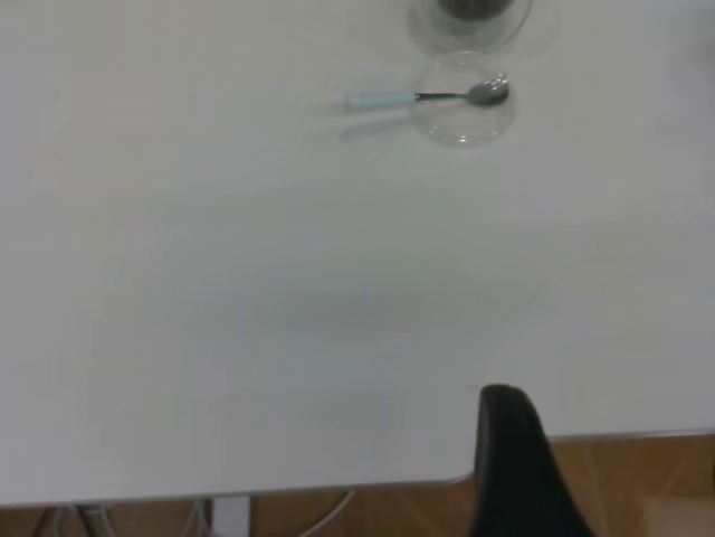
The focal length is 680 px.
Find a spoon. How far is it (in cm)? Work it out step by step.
Position in the image: (493, 92)
Edges: (350, 108), (509, 88)
Apparent size = √((509 − 350)² + (108 − 88)²) = 160 px
Real size ≈ 13.4 cm
Distance from the camera = focal length × real size / apparent size = 680 × 13.4 / 160 = 57.0 cm
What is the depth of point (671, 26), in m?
0.610
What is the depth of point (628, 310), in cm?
49.7
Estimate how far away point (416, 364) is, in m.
0.479
